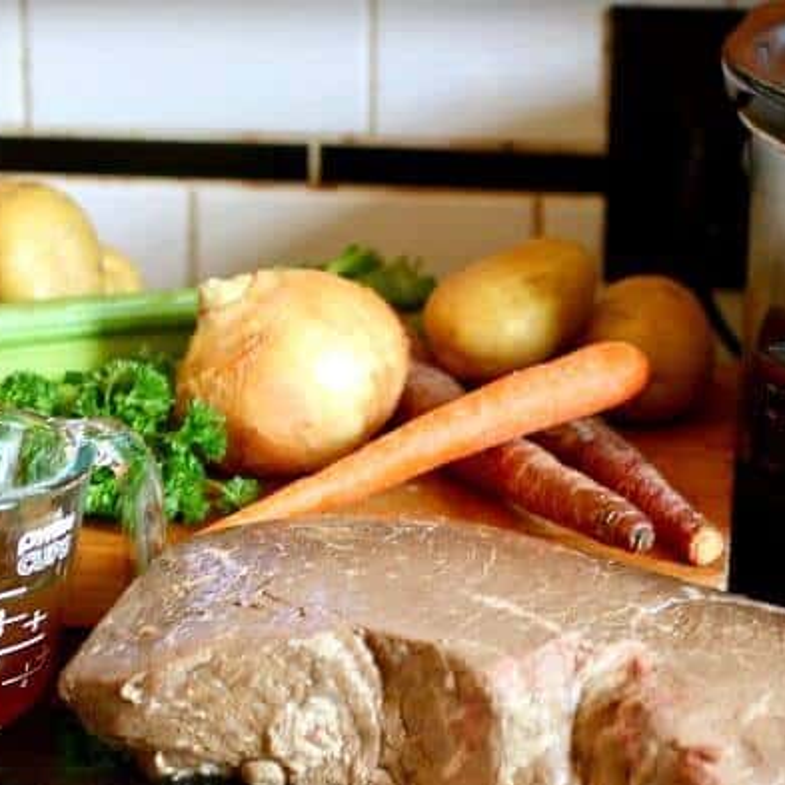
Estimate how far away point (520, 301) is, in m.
1.183
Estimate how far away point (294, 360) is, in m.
1.130
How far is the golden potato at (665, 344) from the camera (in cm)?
119.3
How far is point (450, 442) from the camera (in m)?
1.132
